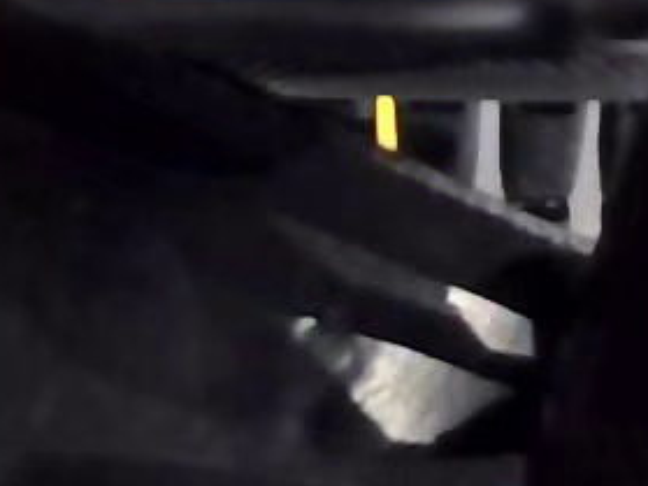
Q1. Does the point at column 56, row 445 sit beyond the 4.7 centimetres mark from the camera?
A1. yes

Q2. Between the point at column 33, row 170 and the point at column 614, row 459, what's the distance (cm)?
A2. 7.3

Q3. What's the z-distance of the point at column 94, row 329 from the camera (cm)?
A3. 9.3

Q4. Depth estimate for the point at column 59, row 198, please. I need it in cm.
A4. 9.2

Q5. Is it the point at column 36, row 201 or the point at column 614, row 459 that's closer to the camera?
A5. point at column 614, row 459

